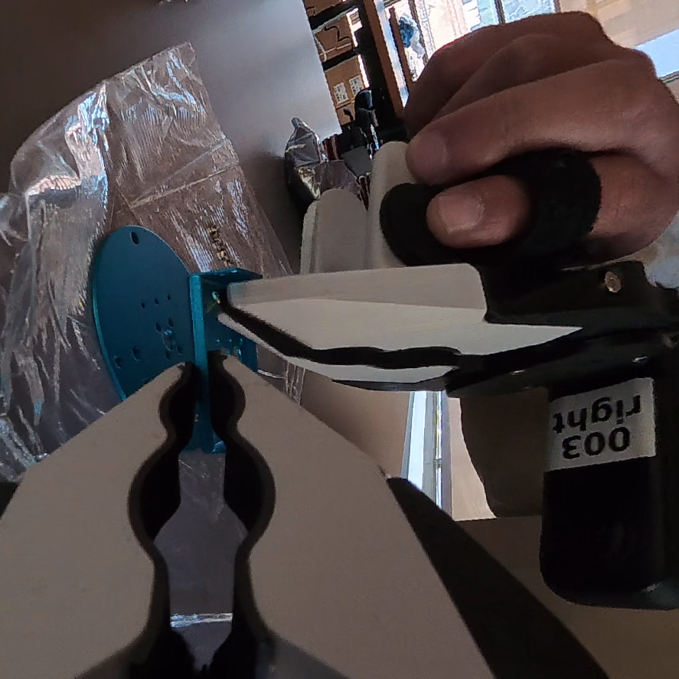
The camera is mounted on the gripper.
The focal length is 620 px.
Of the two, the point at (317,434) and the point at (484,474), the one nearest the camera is the point at (317,434).
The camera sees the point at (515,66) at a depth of 20.1 cm.
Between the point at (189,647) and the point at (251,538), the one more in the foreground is the point at (251,538).
